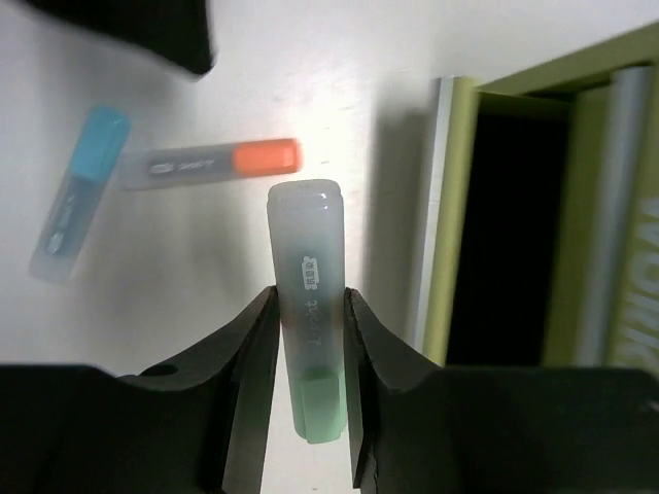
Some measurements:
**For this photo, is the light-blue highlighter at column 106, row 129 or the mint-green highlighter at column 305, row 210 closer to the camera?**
the mint-green highlighter

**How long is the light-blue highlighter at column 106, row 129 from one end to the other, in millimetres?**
123 millimetres

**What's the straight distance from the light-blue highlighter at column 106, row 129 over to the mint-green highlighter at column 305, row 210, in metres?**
0.188 metres

